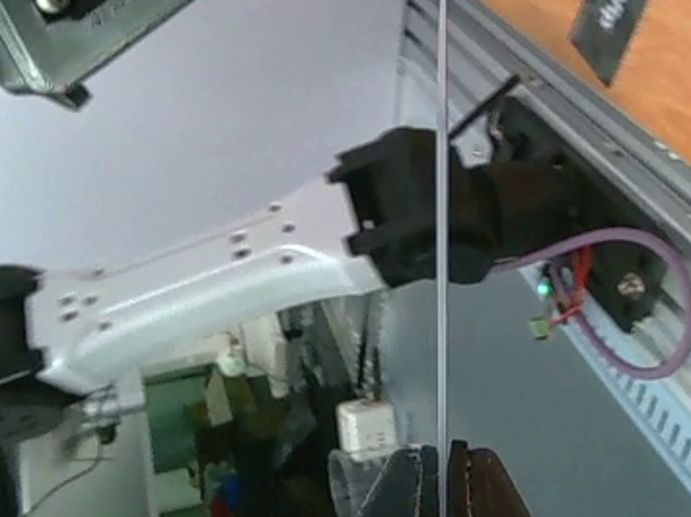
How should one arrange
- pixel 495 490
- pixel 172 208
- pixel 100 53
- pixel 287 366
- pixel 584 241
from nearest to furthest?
1. pixel 495 490
2. pixel 100 53
3. pixel 584 241
4. pixel 172 208
5. pixel 287 366

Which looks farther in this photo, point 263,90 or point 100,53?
point 263,90

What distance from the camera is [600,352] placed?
460 mm

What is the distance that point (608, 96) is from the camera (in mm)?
443

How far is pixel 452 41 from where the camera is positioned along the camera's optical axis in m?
0.628

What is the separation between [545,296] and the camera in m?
0.500

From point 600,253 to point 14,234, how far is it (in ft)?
1.800

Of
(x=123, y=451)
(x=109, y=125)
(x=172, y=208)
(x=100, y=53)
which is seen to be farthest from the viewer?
(x=123, y=451)

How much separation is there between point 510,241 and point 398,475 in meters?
0.388

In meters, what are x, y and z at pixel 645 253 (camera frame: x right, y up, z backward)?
(0.169, 0.002, -0.417)

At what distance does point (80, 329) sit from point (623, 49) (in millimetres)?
347

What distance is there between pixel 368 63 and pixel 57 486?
0.586 m

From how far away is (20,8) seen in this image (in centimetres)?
16.4

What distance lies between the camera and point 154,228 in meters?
0.795

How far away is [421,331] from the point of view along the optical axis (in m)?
0.804

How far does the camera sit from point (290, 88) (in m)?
0.739

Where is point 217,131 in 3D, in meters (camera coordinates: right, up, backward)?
(-0.121, 0.122, -0.744)

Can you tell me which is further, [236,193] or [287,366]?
[287,366]

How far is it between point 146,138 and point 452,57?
29.4 cm

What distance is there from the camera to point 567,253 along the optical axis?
1.570 ft

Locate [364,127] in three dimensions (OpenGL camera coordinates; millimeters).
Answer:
(21, 136, -792)

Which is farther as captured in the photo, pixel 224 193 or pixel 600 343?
pixel 224 193

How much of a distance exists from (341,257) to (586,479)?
0.252m
